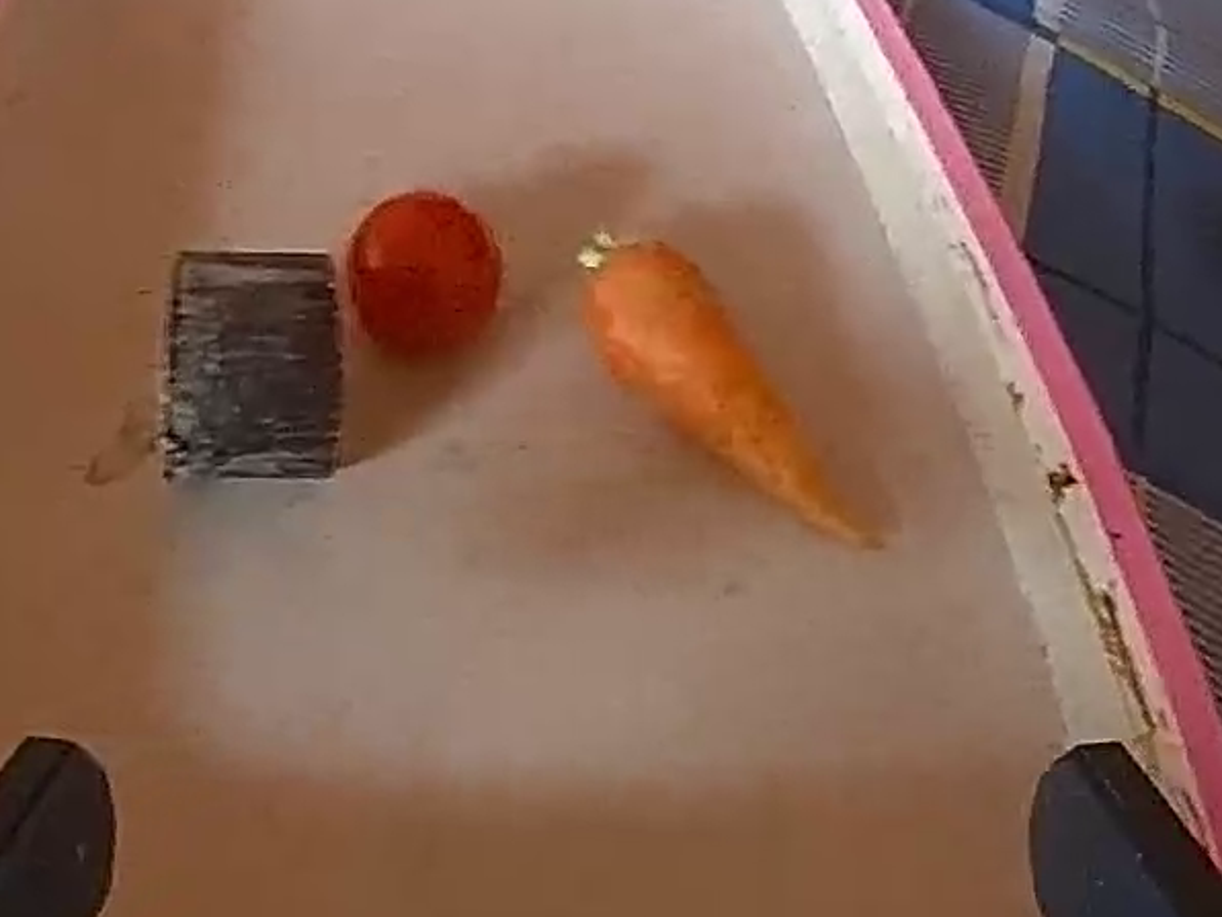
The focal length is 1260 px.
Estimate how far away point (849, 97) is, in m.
0.271
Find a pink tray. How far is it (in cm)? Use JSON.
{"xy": [560, 813], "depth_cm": 16.0}
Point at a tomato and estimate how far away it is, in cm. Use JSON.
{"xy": [425, 257], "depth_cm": 19.6}
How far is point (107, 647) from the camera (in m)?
0.164
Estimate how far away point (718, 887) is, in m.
0.156
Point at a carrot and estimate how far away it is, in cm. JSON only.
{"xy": [663, 331], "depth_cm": 19.9}
